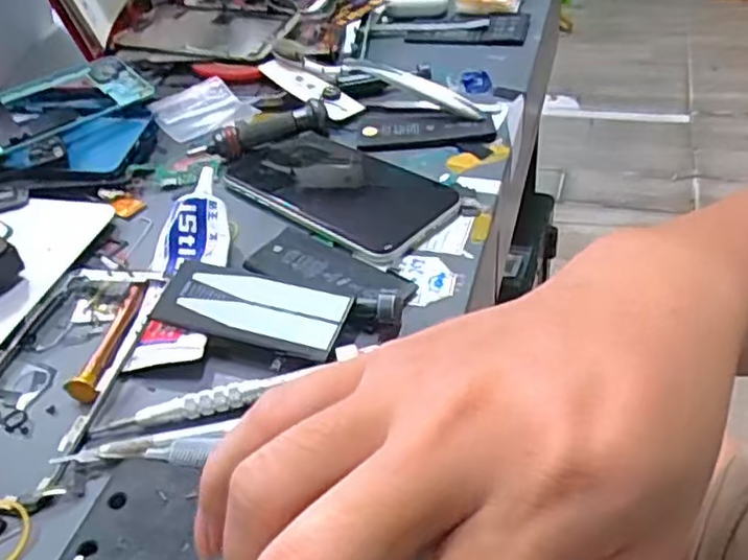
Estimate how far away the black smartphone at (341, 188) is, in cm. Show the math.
Edge pixels: (244, 154), (435, 229)
Real size across the view: about 13.0 cm
Size in the image = sqrt((435 - 244)^2 + (229 - 154)^2) = 205 px
Focal length: about 710 px
Distance from the camera = focal length * real size / size in the image = 710 * 13.0 / 205 = 45.0 cm
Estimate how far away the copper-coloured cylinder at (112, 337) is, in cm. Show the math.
Edge pixels: (147, 283), (71, 397)
Real size across the view: about 6.8 cm
Size in the image = sqrt((147 - 71)^2 + (397 - 283)^2) = 137 px
Distance from the camera = focal length * real size / size in the image = 710 * 6.8 / 137 = 35.2 cm
